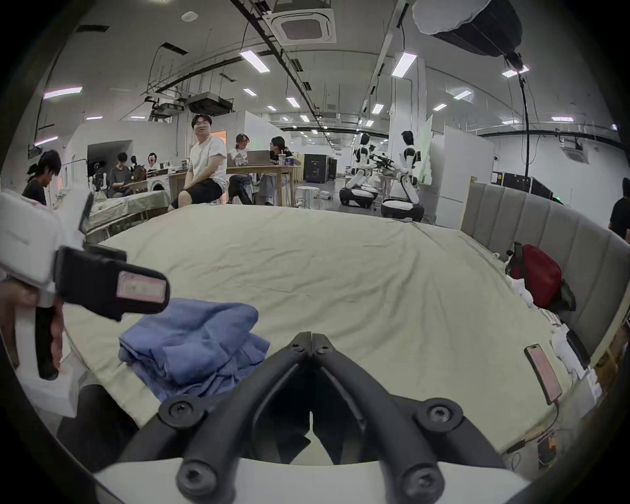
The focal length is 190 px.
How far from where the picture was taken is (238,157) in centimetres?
213.3

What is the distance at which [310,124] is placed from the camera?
7.394m

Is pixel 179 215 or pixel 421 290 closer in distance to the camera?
pixel 421 290

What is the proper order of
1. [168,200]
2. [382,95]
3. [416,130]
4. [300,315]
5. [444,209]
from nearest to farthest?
[300,315] → [168,200] → [444,209] → [416,130] → [382,95]

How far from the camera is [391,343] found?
0.271 m

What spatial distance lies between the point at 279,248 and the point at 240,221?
1.218ft

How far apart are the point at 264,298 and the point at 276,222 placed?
0.543 metres

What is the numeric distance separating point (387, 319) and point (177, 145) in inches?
344.35

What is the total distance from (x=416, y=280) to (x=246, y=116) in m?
7.831

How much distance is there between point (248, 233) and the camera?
696 mm

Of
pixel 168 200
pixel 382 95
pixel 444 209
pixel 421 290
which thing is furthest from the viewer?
pixel 382 95

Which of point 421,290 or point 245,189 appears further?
point 245,189

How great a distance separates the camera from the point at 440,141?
2.340 metres

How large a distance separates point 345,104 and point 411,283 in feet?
31.697

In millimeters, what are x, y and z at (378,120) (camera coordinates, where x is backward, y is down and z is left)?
(-6750, -5948, -2849)

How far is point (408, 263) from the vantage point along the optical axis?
1.773 ft

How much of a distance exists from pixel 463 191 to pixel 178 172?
170.13 inches

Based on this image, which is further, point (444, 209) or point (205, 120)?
point (444, 209)

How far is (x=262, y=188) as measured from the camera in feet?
8.232

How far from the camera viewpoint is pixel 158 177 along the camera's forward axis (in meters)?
1.924

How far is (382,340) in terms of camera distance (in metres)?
0.278

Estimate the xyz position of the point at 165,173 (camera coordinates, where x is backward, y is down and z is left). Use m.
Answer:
(-1.916, -1.113, 2.105)

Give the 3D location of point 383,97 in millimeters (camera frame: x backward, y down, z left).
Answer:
(-5405, -6127, -2713)
